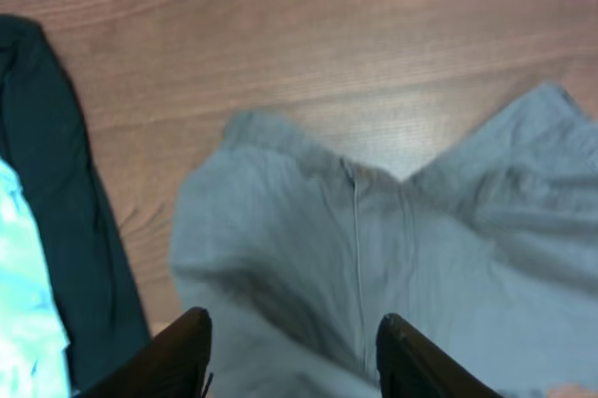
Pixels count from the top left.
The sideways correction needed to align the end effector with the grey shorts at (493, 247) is 14.3 centimetres right.
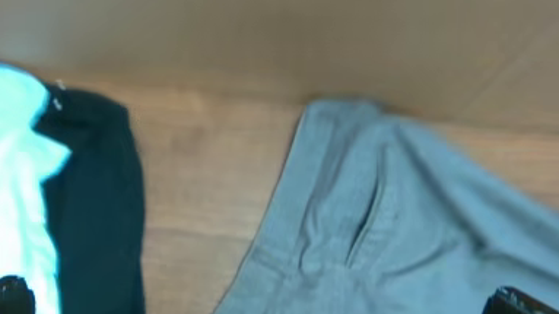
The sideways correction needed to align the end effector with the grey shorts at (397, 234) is 14.1 centimetres right.
